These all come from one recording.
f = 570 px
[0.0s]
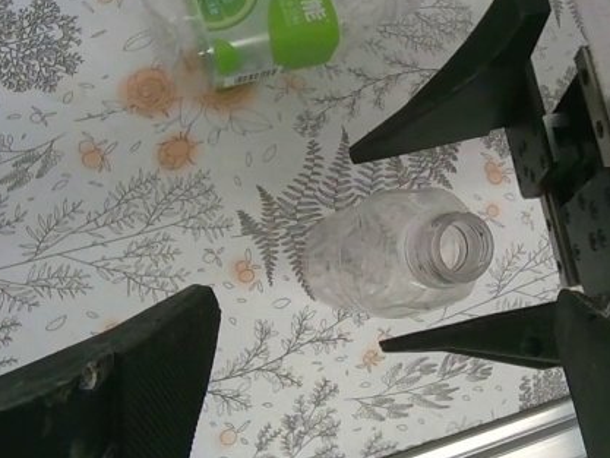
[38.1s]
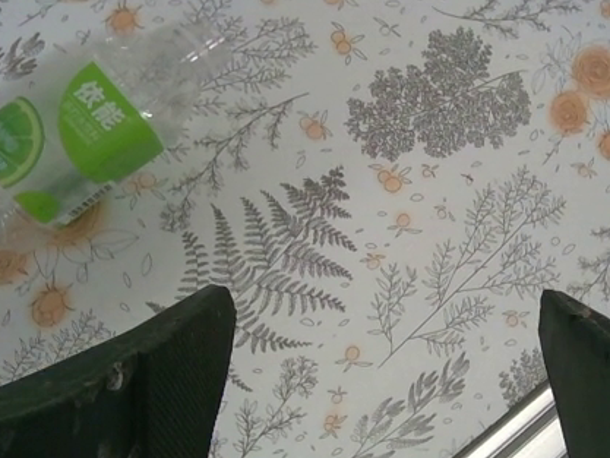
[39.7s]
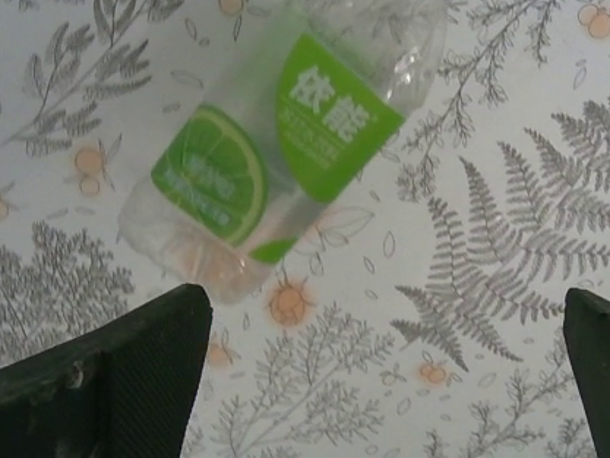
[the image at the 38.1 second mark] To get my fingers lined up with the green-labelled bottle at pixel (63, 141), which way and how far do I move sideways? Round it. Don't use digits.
Left by sixteen centimetres.
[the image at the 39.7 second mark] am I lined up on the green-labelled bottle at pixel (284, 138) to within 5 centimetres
Yes.
